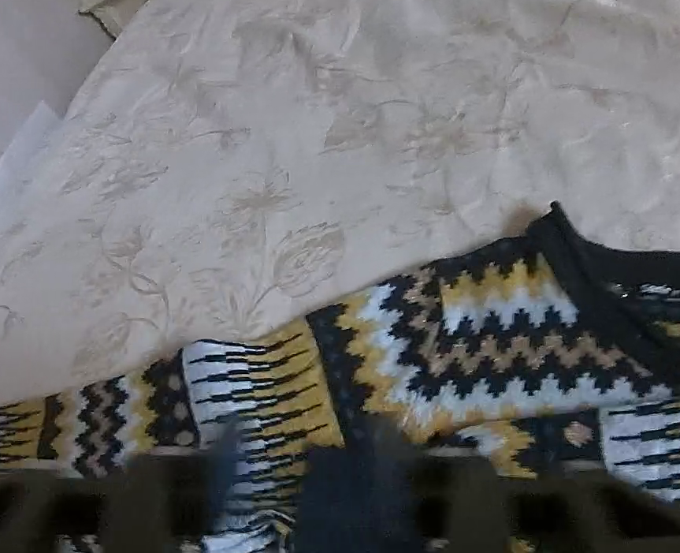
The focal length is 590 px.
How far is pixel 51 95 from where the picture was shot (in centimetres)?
135.5

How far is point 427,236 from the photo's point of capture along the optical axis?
349 mm

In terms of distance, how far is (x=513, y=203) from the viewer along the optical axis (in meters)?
0.337

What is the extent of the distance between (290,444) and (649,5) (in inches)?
16.65

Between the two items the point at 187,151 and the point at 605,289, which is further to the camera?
the point at 187,151

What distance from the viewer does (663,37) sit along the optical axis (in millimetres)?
365

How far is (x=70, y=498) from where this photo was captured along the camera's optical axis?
7.5cm

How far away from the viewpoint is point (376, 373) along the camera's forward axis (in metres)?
0.306

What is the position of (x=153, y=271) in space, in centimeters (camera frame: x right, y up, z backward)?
(-14.1, 0.4, -43.1)

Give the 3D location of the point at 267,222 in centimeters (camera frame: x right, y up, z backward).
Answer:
(-5.1, 3.8, -41.5)

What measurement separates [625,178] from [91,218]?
0.442 m

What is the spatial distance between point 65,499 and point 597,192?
1.051 ft

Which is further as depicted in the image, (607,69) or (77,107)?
(77,107)

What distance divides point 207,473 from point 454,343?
0.735 ft

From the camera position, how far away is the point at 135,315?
405 millimetres

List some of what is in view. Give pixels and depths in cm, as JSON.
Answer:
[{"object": "cream floral bedspread", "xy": [459, 50], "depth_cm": 44.9}, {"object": "folded cuff", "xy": [349, 529], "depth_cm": 25.7}, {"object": "sweater", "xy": [538, 358], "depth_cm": 27.4}]

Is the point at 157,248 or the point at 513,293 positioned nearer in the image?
the point at 513,293

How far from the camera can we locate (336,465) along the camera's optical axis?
27.9 centimetres
